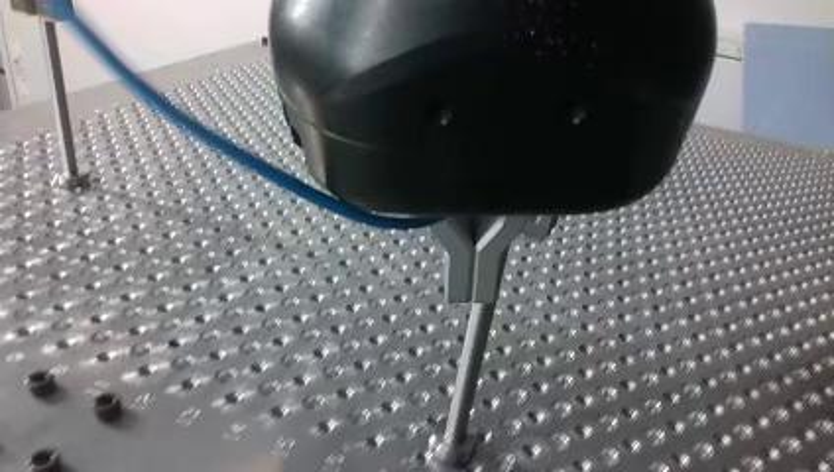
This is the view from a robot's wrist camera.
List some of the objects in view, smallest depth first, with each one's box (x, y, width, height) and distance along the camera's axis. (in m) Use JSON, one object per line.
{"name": "black nut", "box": [94, 393, 30, 30], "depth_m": 0.224}
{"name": "black nut", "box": [26, 370, 31, 27], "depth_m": 0.230}
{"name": "metal post", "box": [433, 303, 63, 163], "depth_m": 0.230}
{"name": "metal post", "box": [41, 20, 48, 169], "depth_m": 0.382}
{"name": "blue panel", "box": [744, 24, 90, 124], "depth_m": 1.027}

